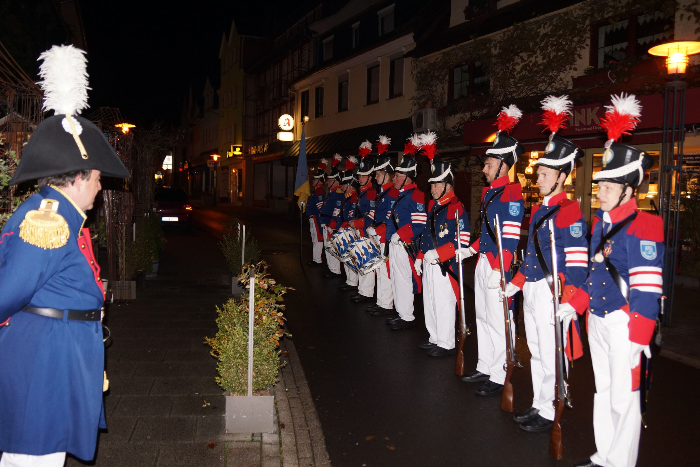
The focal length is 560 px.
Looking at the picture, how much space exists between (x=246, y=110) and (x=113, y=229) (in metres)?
38.0

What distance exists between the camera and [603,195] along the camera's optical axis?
3896 mm

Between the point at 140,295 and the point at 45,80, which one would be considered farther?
the point at 140,295

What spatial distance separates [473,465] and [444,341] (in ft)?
9.14

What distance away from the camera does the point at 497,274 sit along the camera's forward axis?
5.26 m

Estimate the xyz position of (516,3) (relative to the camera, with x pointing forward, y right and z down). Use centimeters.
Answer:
(1689, 504, -694)

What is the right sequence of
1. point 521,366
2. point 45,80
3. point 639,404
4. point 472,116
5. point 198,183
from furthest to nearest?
point 198,183
point 472,116
point 521,366
point 639,404
point 45,80

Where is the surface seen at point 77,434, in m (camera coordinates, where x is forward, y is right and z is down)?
(2.80, -1.37, 1.01)

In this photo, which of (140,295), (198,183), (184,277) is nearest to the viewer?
(140,295)

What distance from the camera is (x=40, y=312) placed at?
2699 mm

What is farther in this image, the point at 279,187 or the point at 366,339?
the point at 279,187

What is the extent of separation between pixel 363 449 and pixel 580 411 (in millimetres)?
2212

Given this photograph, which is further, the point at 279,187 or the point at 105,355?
the point at 279,187

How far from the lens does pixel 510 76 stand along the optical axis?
17.1m

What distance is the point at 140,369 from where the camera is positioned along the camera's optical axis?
589 centimetres

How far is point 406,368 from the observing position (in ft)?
21.1

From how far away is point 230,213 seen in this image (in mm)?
34375

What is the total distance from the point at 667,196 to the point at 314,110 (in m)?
25.7

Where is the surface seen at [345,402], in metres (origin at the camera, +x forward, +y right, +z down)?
(5.44, -0.05, 1.65)

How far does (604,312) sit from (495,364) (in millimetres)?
2021

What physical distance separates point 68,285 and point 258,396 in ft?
7.00

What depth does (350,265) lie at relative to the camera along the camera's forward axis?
955cm

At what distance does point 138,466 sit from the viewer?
3947mm
